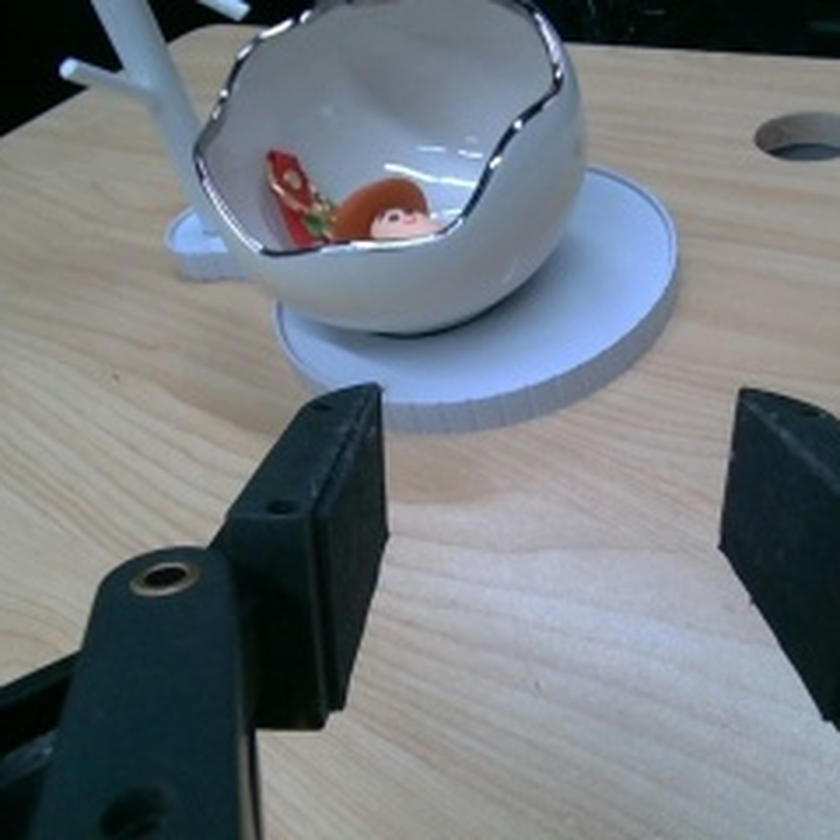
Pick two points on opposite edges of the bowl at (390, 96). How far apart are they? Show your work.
Real span ≈ 13.2 cm
Opposite edges: (197, 166), (582, 166)
Apparent span = 582 - 197 = 385 px
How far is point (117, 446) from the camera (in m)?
0.297
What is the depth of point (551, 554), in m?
0.228
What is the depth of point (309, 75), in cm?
29.7
